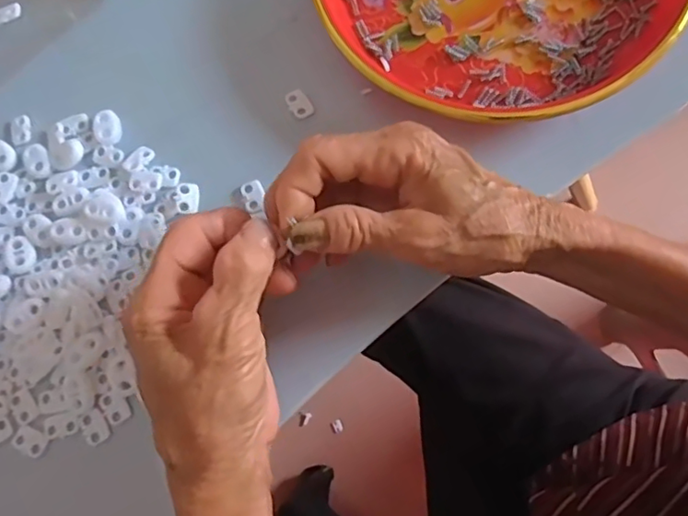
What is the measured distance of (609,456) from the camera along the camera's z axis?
402 mm

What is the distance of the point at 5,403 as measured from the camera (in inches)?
13.28

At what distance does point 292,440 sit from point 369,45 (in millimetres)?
812

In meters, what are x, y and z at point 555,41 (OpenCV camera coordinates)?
(0.122, -0.124, 0.315)

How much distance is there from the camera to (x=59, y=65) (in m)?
0.377

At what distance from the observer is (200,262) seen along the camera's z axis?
0.268 m

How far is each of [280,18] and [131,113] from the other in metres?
0.108

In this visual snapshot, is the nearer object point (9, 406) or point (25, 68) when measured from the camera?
point (9, 406)

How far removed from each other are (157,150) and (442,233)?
0.640 ft

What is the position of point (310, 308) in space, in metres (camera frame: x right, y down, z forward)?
(-0.017, 0.028, 0.339)

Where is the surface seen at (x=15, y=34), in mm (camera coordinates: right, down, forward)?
(-201, -139, 381)

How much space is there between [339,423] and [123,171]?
0.756 meters

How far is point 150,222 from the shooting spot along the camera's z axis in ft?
1.122

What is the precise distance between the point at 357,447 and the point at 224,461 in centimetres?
81.2

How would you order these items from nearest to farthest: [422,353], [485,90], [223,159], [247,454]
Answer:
[247,454] → [485,90] → [223,159] → [422,353]

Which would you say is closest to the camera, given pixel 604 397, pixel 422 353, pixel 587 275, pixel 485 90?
pixel 587 275

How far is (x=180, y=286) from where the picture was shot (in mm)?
260

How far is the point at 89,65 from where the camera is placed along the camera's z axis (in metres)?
0.376

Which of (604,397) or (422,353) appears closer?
(604,397)

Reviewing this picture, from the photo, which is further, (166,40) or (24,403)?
(166,40)

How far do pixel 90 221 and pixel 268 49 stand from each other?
14.4 centimetres

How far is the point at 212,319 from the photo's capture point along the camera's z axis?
0.777 feet

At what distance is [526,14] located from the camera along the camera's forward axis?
1.059 ft
